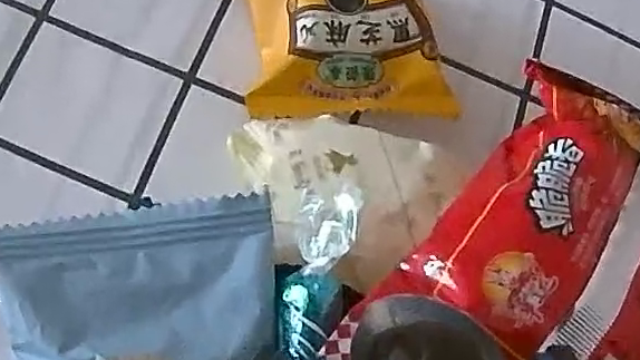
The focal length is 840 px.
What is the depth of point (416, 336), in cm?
15.0
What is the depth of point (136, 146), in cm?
21.3
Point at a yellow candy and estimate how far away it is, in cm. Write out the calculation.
Position in the image: (341, 39)
Opposite edges: (258, 44), (436, 43)
Span in pixels = √((436 - 258)² + (44 - 43)²) = 178 px
Actual span ≈ 4.8 cm
Depth = focal length · actual span / span in pixels = 840 · 4.8 / 178 = 22.7 cm
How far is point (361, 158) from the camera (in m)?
0.194
